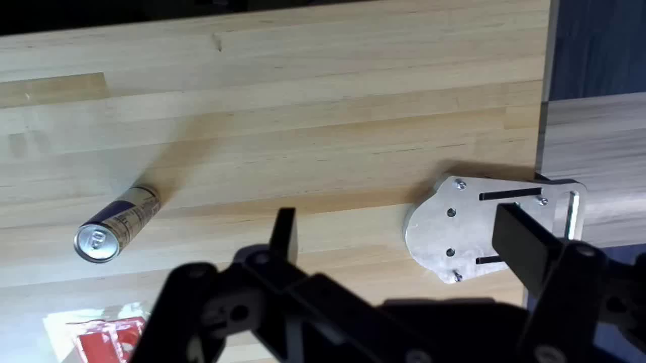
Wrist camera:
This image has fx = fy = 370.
Q: Whats the length of the can
In m, please. Number only.
A: 0.136
Q: Which is further off, the can or the platform?
A: platform
